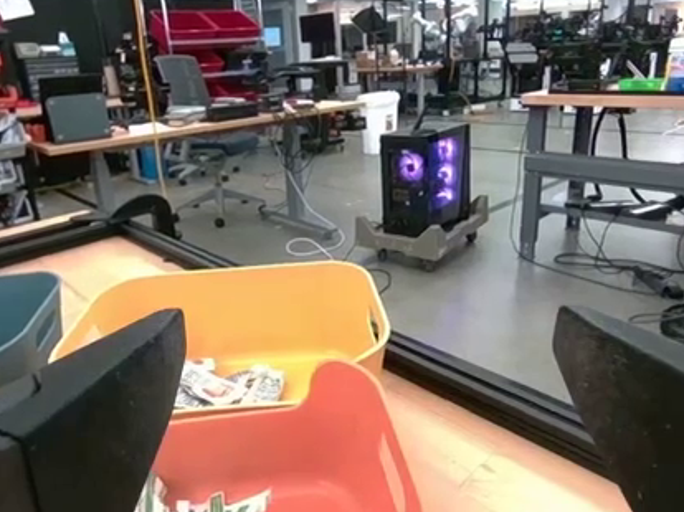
Please report the distance between the fingertips and the yellow bin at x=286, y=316. Answer: 13.4 inches
